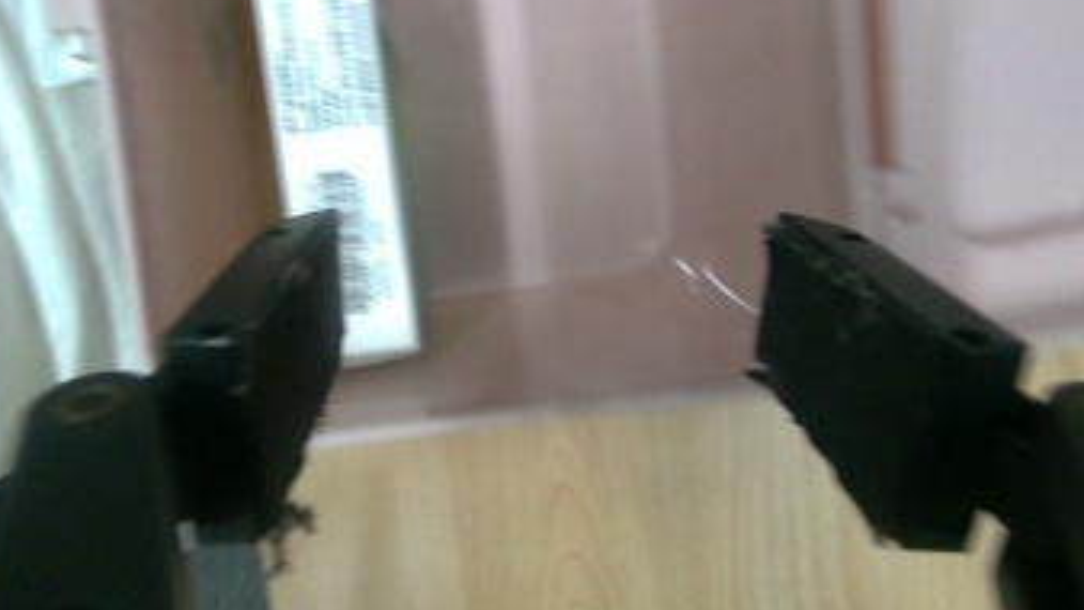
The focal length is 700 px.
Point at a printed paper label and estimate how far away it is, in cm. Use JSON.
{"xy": [322, 72], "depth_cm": 17.4}
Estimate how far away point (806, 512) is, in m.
0.287
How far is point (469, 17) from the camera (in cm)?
26.5
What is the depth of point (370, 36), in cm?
17.4
